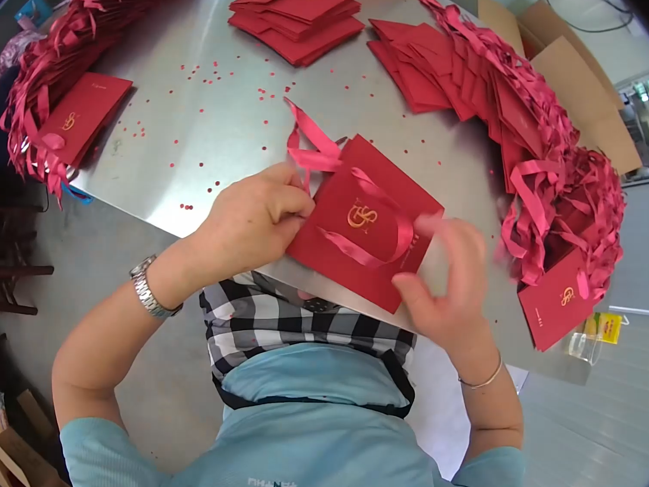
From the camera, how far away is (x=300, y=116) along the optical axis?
0.28 metres

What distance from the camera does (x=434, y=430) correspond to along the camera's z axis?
1077 mm

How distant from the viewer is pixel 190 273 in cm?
18.2

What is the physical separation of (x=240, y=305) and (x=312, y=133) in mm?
311

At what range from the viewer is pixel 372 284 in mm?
263

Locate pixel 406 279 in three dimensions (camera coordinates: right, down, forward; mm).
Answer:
(68, 29, 209)

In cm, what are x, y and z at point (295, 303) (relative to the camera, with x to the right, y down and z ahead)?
(-5.2, 11.0, 47.6)

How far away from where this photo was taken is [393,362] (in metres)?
0.40

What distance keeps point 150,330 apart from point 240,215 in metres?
0.13

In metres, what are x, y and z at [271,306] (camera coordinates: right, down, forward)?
(-0.095, 0.112, 0.454)

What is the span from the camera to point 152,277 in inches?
6.81

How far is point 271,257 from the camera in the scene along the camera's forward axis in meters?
0.21

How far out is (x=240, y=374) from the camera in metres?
0.37

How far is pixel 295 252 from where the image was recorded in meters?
0.26

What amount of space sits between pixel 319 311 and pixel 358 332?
0.268 ft

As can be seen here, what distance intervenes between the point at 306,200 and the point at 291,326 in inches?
11.25
